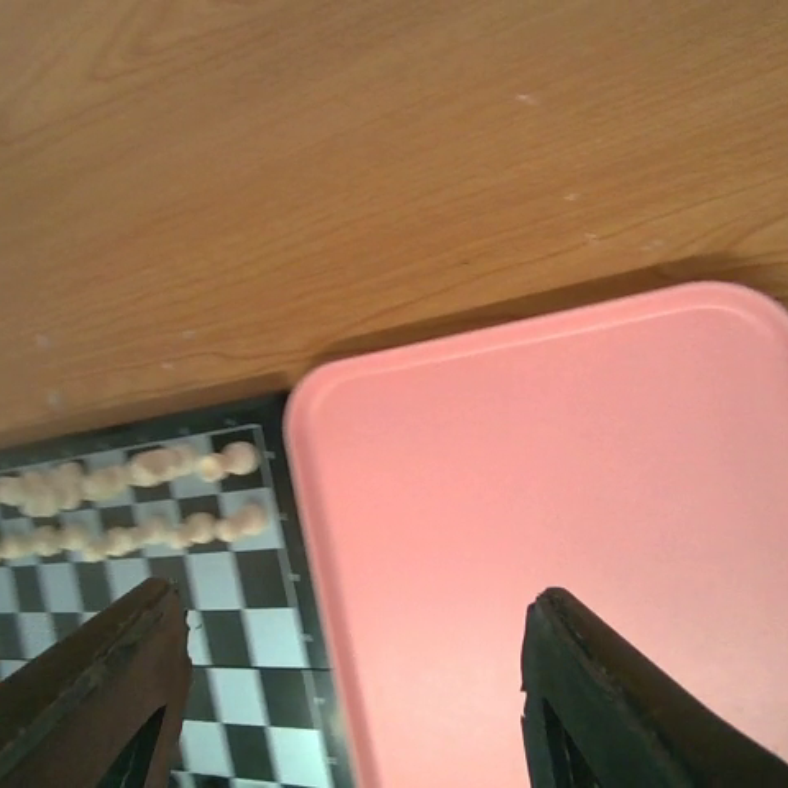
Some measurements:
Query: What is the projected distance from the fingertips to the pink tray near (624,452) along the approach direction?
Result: 16 cm ahead.
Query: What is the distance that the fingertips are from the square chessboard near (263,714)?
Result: The square chessboard near (263,714) is 29 cm away.
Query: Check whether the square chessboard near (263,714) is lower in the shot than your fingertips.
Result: Yes.
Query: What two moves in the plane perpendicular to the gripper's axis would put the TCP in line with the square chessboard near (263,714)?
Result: It's 5 cm left and 23 cm down in the gripper's frame.
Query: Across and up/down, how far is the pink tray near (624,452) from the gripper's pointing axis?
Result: The in-plane displacement from the gripper axis to the pink tray near (624,452) amounts to 11 cm right and 6 cm down.
